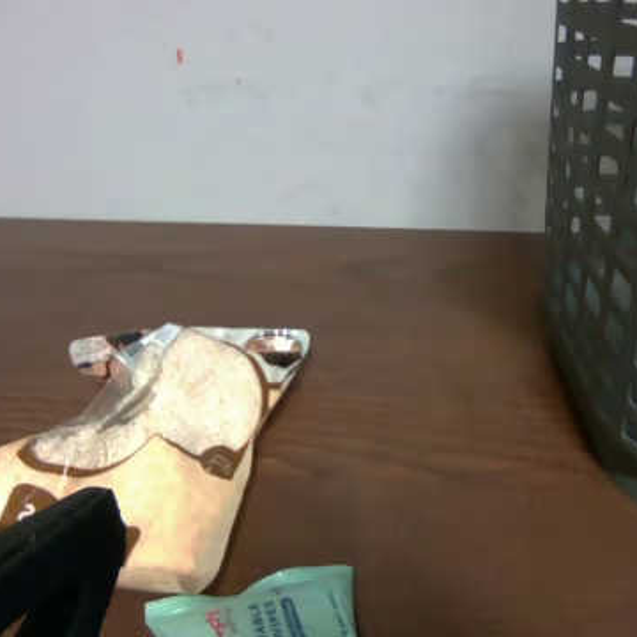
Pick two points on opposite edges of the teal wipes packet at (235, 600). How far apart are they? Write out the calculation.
Physical span ≈ 8.2 cm
Endpoints: (153, 600), (354, 600)
Apparent span = 354 - 153 = 201 px
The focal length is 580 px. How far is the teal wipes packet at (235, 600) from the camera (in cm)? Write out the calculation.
Distance from the camera = focal length × physical span / apparent span = 580 × 8.2 / 201 = 23.7 cm
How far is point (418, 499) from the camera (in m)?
0.311
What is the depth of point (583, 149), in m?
0.311
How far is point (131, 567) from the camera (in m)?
0.261
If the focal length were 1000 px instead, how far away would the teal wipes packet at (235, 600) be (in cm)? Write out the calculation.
Distance from the camera = focal length × physical span / apparent span = 1000 × 8.2 / 201 = 40.8 cm
